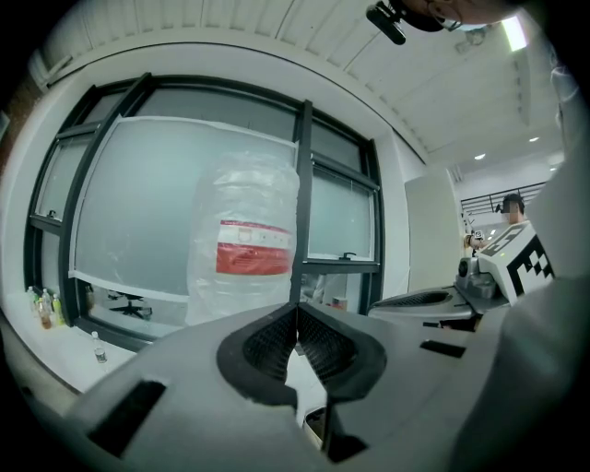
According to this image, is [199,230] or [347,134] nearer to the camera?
[199,230]

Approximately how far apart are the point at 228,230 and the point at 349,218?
44.37 inches

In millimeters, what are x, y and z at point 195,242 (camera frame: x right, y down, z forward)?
(-187, 13, 228)

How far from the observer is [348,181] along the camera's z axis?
1165mm

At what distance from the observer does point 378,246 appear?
1207mm

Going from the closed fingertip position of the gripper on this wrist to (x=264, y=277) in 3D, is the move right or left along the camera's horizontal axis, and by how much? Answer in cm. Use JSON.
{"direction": "left", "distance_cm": 6.8}

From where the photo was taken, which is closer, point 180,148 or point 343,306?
point 180,148

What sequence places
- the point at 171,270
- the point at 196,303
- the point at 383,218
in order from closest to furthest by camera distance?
the point at 196,303 < the point at 171,270 < the point at 383,218

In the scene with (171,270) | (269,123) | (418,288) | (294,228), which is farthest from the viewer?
(269,123)

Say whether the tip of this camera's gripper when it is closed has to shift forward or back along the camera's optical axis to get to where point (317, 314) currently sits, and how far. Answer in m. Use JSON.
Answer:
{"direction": "back", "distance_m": 0.024}

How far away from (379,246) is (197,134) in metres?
1.739

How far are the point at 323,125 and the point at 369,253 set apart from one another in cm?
141.0

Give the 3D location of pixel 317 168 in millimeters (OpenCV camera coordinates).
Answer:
(173, -539, 1039)

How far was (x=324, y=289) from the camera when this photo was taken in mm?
1353

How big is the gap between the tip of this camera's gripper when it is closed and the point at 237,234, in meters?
0.174

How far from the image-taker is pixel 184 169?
0.676 m

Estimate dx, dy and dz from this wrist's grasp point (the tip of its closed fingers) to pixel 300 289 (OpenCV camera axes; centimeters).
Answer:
(1.8, 27.6, 71.8)

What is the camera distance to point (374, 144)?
4.513ft

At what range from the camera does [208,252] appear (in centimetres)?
22.4

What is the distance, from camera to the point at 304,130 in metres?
0.985

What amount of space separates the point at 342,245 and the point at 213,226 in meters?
1.036

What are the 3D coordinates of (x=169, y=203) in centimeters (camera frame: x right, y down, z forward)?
(-73.3, -18.9, 63.3)

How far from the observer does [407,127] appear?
1.269 metres

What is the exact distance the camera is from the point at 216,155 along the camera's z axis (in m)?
0.763

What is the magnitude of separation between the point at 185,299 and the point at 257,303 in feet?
2.374

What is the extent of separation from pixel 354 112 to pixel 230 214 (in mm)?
1653
